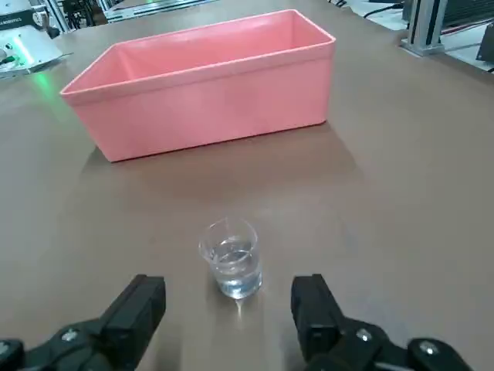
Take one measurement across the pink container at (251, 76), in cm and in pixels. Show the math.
True size: about 30.2 cm
Edge pixels: (73, 109), (331, 61)
Size in the image = sqrt((331 - 73)^2 + (109 - 61)^2) = 262 px
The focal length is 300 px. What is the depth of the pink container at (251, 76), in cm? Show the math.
Depth = focal length * true size / size in the image = 300 * 30.2 / 262 = 34.6 cm
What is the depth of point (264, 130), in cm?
39.0
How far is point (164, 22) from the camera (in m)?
1.28
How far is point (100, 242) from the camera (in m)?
0.29
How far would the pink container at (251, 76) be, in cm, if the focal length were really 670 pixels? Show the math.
Depth = focal length * true size / size in the image = 670 * 30.2 / 262 = 77.2 cm
